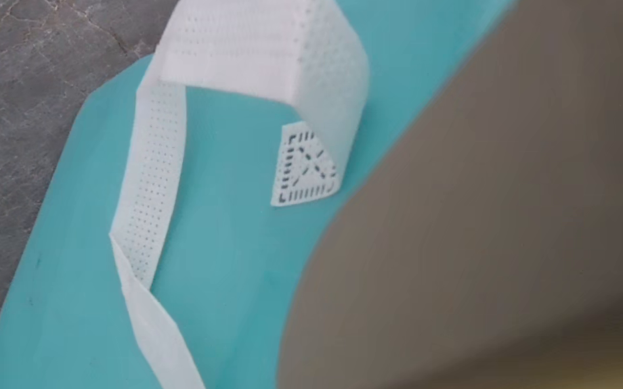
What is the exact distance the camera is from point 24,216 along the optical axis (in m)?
0.234

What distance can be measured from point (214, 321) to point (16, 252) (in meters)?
0.186

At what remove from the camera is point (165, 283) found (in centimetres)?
12.9

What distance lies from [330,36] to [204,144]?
0.206 ft

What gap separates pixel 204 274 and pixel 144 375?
35 mm

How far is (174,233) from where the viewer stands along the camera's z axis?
0.136 meters

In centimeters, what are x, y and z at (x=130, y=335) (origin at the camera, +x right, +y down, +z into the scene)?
(-5.7, 4.2, 13.2)

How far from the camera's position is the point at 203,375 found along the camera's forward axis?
0.332 feet

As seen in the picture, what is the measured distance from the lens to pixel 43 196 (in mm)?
241

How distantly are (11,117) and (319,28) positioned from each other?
22.9 centimetres

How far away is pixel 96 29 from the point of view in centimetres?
27.9

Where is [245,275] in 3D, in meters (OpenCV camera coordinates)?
(-0.016, 0.018, 0.108)

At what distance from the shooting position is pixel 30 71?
0.249 m

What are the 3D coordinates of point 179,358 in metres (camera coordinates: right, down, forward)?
(-0.033, 0.039, 0.109)

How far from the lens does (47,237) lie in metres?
0.203

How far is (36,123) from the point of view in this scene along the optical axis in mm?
246
